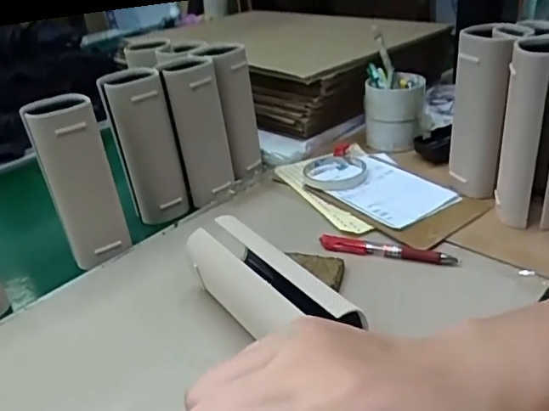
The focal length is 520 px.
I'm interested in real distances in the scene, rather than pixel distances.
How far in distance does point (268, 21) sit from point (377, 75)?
292 mm

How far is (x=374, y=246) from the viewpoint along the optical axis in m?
0.537

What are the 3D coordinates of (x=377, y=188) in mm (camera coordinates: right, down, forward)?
(124, -21, 626)

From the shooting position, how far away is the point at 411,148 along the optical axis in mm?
721

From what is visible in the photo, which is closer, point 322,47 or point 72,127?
point 72,127

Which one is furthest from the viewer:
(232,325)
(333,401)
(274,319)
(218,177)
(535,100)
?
(218,177)

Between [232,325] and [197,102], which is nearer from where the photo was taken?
[232,325]

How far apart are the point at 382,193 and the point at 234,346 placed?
0.281 metres

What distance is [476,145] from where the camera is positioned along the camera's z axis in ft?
2.333

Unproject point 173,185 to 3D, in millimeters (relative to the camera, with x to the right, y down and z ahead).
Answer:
(-126, -25, 652)

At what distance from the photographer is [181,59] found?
0.658 meters

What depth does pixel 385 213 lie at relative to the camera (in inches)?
22.84

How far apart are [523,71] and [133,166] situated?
43.2cm

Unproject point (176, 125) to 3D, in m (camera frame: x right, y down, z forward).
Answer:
(-0.119, -0.097, 0.633)

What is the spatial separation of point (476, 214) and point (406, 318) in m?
0.154

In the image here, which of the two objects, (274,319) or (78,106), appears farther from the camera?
(78,106)

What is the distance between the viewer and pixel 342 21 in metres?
0.798

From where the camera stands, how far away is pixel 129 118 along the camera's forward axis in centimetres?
59.4

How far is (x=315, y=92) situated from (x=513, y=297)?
368 mm

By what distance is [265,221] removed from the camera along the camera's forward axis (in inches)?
24.20

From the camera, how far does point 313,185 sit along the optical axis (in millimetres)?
646

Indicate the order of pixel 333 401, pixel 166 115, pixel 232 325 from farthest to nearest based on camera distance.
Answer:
pixel 166 115
pixel 232 325
pixel 333 401

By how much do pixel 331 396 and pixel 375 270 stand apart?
1.252 ft
